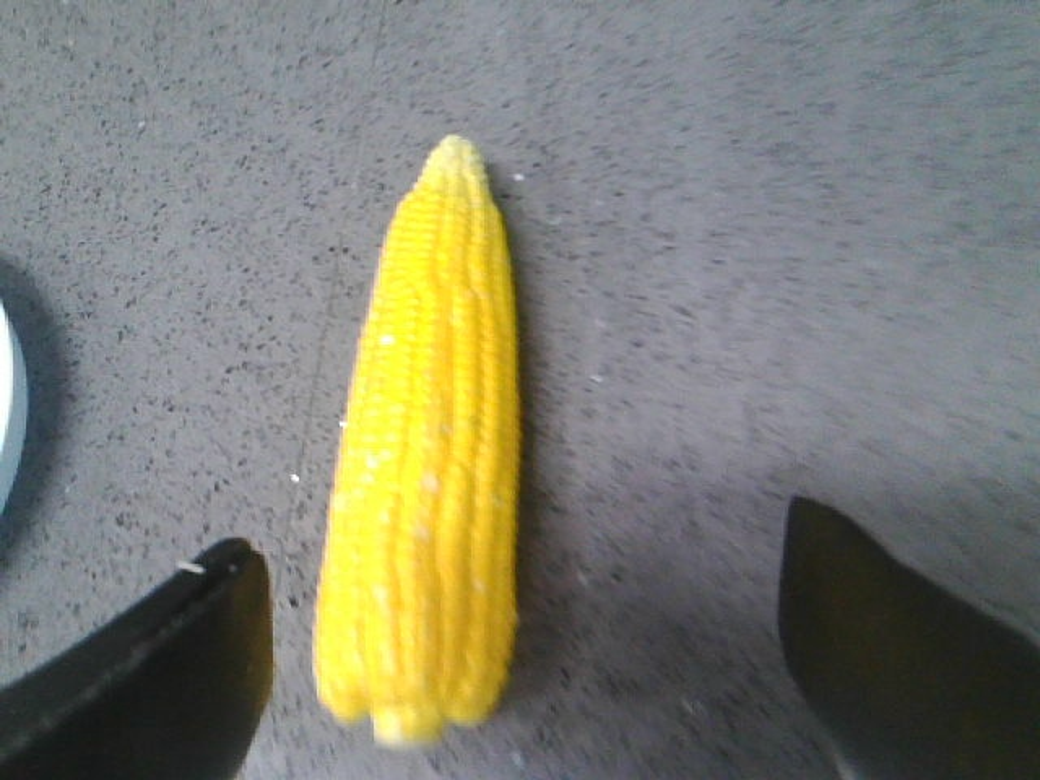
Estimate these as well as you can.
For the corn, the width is 5 centimeters.
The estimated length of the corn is 19 centimeters.
